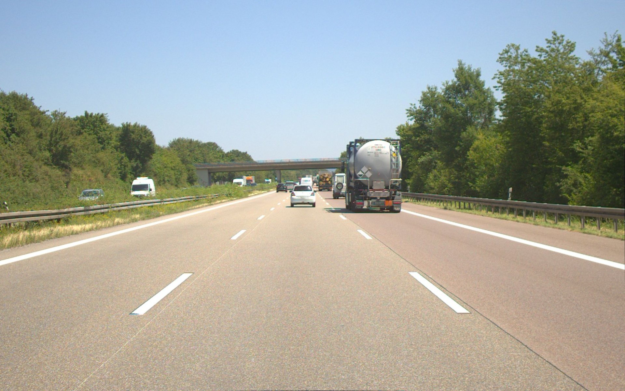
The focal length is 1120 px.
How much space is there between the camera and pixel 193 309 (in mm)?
13412

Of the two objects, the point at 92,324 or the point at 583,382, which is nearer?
the point at 583,382

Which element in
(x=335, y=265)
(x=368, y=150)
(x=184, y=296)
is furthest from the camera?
(x=368, y=150)

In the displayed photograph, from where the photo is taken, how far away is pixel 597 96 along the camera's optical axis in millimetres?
53571

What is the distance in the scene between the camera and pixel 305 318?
12438 millimetres

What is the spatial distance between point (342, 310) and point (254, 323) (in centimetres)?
149

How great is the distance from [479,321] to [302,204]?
206ft

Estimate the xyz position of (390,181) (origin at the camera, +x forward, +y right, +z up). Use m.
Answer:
(58.01, 4.14, 0.49)

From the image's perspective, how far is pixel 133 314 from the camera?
12856 millimetres

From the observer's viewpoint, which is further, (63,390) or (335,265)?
(335,265)

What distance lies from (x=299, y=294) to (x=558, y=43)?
49.3 metres

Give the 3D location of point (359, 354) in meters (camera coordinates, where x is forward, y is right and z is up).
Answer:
(9.91, 0.44, -1.44)

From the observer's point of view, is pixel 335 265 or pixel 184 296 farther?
pixel 335 265

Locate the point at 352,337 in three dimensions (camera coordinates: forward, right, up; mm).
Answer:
(11053, 412, -1439)

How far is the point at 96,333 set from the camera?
1121cm

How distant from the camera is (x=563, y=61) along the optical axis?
63.0 m

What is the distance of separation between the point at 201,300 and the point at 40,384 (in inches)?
240

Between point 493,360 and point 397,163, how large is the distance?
160 ft

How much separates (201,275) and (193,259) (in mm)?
3854

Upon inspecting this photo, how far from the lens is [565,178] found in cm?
5569

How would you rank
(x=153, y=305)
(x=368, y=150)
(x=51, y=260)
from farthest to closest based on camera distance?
1. (x=368, y=150)
2. (x=51, y=260)
3. (x=153, y=305)

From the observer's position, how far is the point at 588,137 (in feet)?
178

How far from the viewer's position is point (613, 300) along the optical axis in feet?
47.1
